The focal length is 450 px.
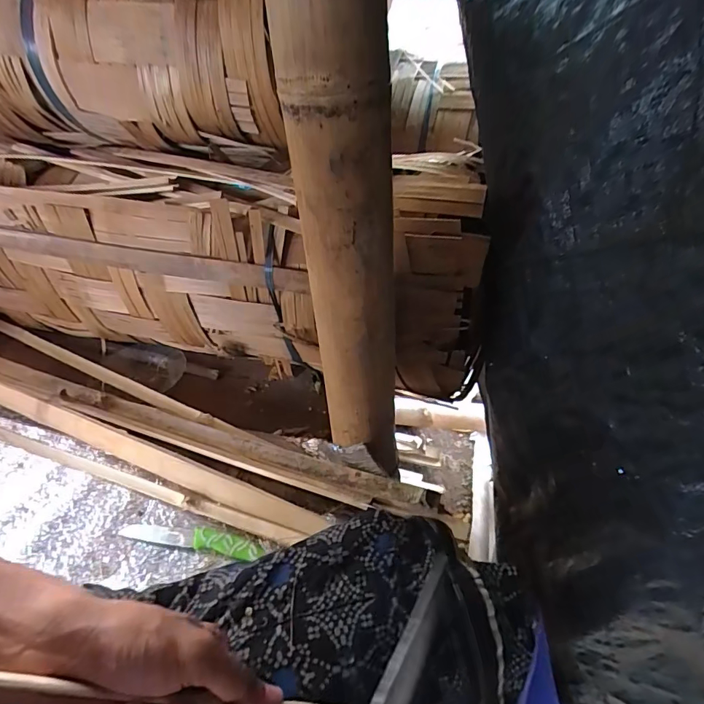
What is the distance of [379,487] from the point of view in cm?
50.6

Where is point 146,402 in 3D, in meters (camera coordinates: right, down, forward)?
(-0.301, 0.074, 0.654)

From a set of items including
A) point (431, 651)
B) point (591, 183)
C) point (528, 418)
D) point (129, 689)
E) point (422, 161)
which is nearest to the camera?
point (129, 689)

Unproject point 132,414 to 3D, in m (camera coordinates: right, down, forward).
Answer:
(-0.303, 0.086, 0.619)

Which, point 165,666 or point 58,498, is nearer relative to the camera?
point 165,666

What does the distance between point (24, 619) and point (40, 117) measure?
63.7 cm

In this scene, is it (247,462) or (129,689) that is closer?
(129,689)

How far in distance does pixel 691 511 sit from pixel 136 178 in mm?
696

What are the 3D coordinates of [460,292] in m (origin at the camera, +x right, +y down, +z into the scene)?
(0.120, -0.065, 0.494)

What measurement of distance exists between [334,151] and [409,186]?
21.9 centimetres

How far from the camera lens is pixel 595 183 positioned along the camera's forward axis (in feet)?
1.147

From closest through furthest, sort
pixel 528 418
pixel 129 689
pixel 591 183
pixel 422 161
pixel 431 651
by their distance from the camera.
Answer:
pixel 129 689
pixel 431 651
pixel 591 183
pixel 528 418
pixel 422 161

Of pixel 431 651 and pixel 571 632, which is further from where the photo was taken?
pixel 571 632

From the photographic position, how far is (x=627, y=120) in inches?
12.69

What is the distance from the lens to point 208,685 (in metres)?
0.237

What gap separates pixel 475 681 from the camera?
0.324 m

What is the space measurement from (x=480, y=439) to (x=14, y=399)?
3.244ft

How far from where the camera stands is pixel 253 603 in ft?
1.051

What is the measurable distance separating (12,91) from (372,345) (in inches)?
22.41

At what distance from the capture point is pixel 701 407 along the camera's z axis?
1.053 ft

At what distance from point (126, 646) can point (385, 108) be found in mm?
367

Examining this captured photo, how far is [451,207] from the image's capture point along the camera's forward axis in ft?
1.594

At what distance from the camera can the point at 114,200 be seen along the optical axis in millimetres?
535
